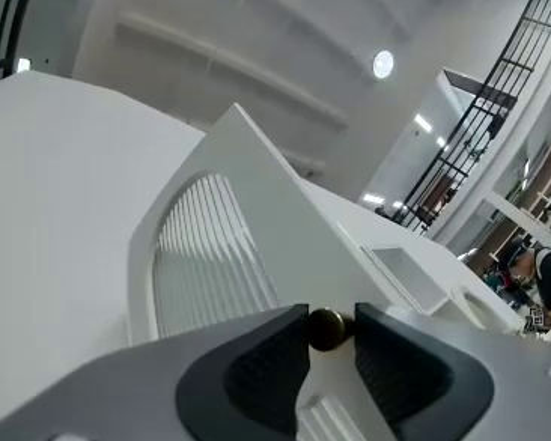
The depth at the small brass knob at (325,328) is 0.11 metres.
The depth at the spot at pixel (428,29) is 3.37 metres.
The depth at the spot at pixel (188,77) is 3.49 metres.
